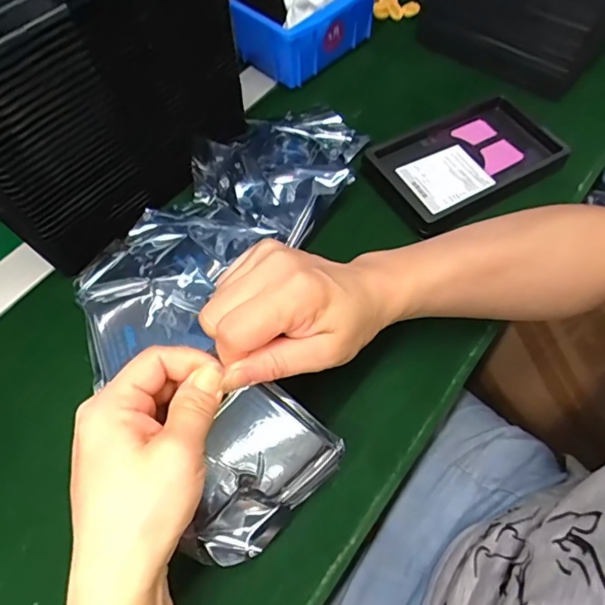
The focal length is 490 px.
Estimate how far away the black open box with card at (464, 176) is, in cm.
42.8
